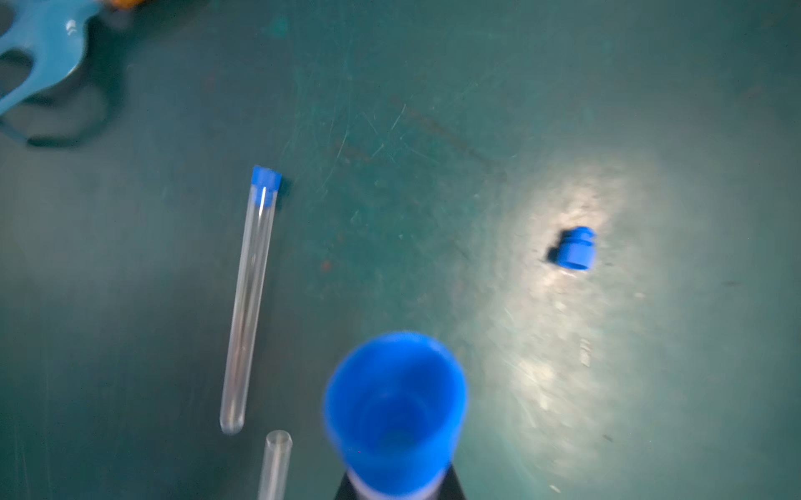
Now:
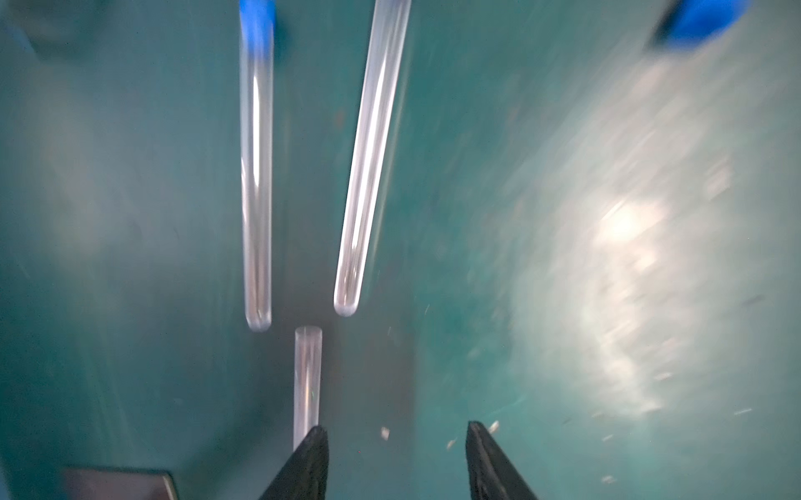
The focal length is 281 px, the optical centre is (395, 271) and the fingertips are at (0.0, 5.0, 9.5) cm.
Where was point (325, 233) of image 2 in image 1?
[302, 359]
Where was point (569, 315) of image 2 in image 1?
[492, 436]
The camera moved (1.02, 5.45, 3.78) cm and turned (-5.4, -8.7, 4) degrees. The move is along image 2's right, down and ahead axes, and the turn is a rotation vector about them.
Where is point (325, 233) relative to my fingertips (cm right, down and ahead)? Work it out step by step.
In image 1: (302, 359)
Lens distortion: small, but non-square pixels can throw off triangulation
Estimated depth ≈ 15.2 cm
Right of the camera ≈ -3.8 cm
Down from the camera ≈ -1.9 cm
From the fingertips = (right, down, depth) - fingertips = (-3.8, -1.9, 15.2) - (0.0, 5.0, 9.5) = (-3.8, -6.9, 5.7) cm
Between the fingers? no
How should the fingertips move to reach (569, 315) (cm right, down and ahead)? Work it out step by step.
In image 1: (492, 436)
Lens distortion: small, but non-square pixels can throw off triangulation
Estimated depth ≈ 12.8 cm
Right of the camera ≈ 7.9 cm
Down from the camera ≈ 1.8 cm
From the fingertips = (right, down, depth) - fingertips = (7.9, 1.8, 12.8) - (0.0, 5.0, 9.5) = (7.9, -3.2, 3.3) cm
Between the fingers? no
